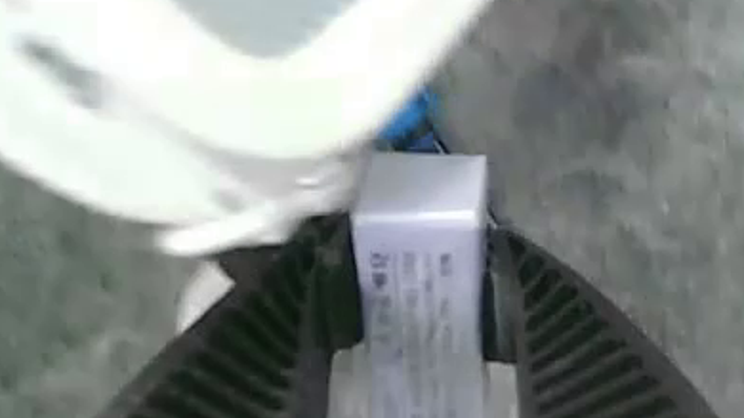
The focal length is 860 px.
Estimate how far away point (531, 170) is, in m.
0.219
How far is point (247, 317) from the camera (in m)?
0.106
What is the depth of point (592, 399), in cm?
9.6
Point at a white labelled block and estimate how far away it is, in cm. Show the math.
Position in the image: (422, 386)
Opposite edges: (370, 358), (480, 359)
Apparent size = √((480 − 370)² + (359 − 358)²) = 110 px
Actual size ≈ 1.7 cm
Distance = focal length × actual size ÷ apparent size = 860 × 1.7 ÷ 110 = 13.3 cm
